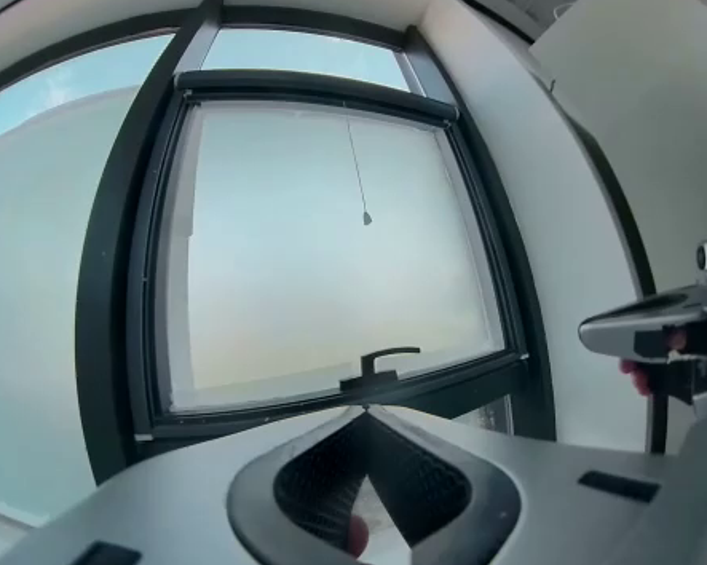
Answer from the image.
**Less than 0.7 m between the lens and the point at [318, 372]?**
yes

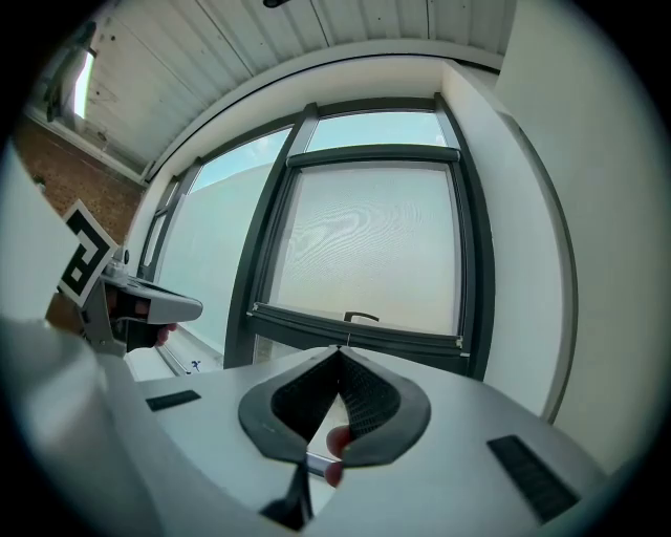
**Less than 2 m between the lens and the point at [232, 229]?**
yes

